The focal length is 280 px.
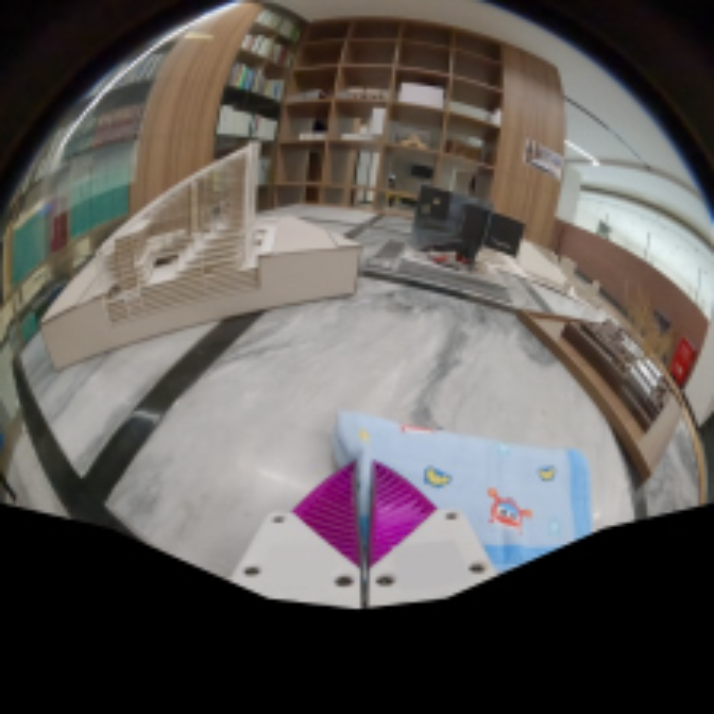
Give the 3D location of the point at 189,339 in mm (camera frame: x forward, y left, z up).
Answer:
(324, 224, 23)

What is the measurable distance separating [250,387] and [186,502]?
0.455ft

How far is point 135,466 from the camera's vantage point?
167mm

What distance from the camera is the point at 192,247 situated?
0.329m

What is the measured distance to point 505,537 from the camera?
14.8 cm

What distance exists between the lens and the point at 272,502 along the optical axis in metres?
0.178

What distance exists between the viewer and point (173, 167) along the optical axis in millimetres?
1138

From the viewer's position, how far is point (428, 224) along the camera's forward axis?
2.427 feet

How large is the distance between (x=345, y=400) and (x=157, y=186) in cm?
180.5

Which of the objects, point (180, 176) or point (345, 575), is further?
point (180, 176)

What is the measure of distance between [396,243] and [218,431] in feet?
2.593

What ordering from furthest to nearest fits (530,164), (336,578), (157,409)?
(530,164), (157,409), (336,578)

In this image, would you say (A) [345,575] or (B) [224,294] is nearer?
(A) [345,575]

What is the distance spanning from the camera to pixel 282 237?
1.452 ft

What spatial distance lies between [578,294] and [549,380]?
0.837 meters

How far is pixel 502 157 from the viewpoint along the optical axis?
1.834 m

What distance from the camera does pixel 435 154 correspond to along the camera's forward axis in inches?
83.33

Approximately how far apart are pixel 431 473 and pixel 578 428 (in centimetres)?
24.1

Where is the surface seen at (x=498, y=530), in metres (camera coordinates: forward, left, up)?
(0.153, -0.103, -0.127)

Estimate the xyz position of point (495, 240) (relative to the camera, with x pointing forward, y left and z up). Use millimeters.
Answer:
(585, -340, 285)

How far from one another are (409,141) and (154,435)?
9.533 ft

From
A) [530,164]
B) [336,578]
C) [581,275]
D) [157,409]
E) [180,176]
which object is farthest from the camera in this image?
[581,275]
